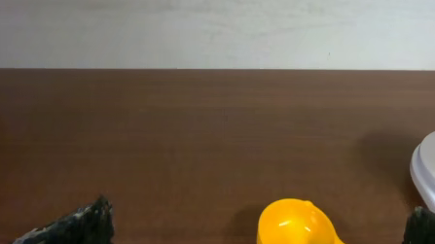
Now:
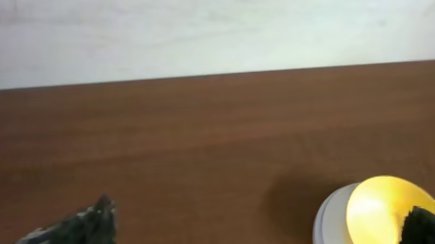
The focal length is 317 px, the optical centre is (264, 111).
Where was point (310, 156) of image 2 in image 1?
[405, 122]
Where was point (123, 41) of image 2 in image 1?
[237, 30]
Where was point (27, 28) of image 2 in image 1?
[173, 15]
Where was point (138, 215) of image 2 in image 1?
[235, 141]
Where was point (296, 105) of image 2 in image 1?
[387, 91]
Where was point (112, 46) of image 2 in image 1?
[228, 34]
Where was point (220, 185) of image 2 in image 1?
[311, 131]
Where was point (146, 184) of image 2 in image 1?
[243, 125]
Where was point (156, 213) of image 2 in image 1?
[250, 142]
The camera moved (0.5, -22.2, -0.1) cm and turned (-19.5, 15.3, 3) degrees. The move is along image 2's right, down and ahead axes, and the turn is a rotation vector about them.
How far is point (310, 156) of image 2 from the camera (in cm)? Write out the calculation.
Match in image 1: (405, 122)
Lens distortion: small
With the camera's turn undone = (405, 122) rotated by (19.5, -15.3, -3) degrees = (314, 9)
Disparity in y = 9 − 156 = -147 px
Pixels from centre = 9 − 111 = -102 px
Depth = (focal length × move down − pixels from centre × move ahead) ÷ disparity = (317 × (-22.2) − (-102) × (-0.1)) ÷ (-147) = (-7037.4 − 10.2) ÷ (-147) = -7047.6 ÷ (-147) = 47.9 cm
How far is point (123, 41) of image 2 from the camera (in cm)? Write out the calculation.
Match in image 1: (237, 30)
Lens distortion: small
With the camera's turn undone = (237, 30) rotated by (19.5, -15.3, -3) degrees = (125, -109)
Disparity in y = -109 − 41 = -150 px
Pixels from centre = -109 − 111 = -220 px
Depth = (focal length × move down − pixels from centre × move ahead) ÷ disparity = (317 × (-22.2) − (-220) × (-0.1)) ÷ (-150) = (-7037.4 − 22) ÷ (-150) = -7059.4 ÷ (-150) = 47.1 cm
